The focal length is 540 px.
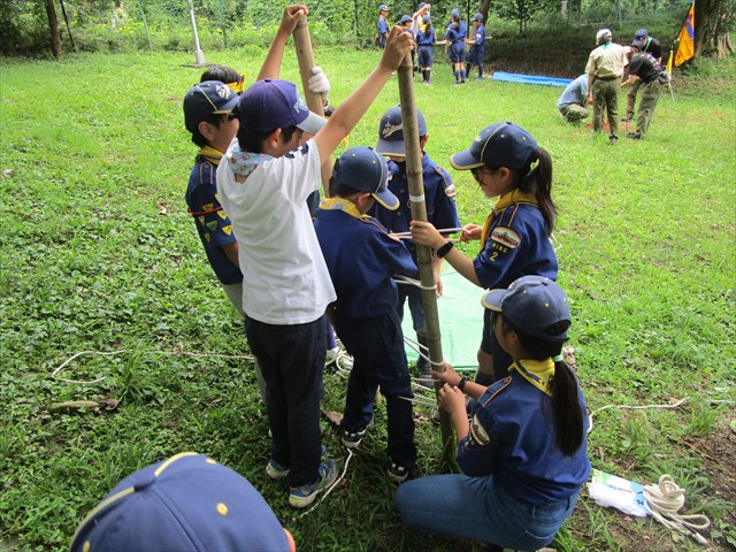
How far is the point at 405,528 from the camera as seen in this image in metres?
2.52

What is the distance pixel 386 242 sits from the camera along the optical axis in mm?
2371

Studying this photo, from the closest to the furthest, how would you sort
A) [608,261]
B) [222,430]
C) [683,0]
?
1. [222,430]
2. [608,261]
3. [683,0]

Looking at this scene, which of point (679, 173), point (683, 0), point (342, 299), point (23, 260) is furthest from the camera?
point (683, 0)

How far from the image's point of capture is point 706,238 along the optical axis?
18.8ft

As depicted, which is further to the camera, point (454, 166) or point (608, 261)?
point (608, 261)

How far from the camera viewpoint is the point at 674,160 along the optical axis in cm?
814

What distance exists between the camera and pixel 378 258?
2389 millimetres

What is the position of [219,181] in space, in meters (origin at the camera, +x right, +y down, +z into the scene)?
(-0.58, -0.37, 2.10)

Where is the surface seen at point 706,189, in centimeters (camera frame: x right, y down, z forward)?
(442, -113, 705)

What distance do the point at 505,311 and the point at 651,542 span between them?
4.95ft

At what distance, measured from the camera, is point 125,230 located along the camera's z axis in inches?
199

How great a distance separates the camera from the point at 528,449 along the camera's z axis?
74.6 inches

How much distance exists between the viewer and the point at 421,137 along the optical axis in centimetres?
286

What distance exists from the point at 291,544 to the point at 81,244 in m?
4.36

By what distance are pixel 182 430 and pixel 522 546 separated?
1.87m

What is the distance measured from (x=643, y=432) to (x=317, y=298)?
2195 mm

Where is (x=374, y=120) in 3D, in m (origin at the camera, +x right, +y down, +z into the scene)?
(0.11, -2.74, 9.51)

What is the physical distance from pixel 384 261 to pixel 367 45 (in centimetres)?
1819

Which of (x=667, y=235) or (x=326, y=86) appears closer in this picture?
(x=326, y=86)

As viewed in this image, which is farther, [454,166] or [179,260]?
[179,260]

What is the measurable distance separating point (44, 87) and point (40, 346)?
9.14m

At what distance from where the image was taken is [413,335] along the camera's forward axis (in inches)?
158
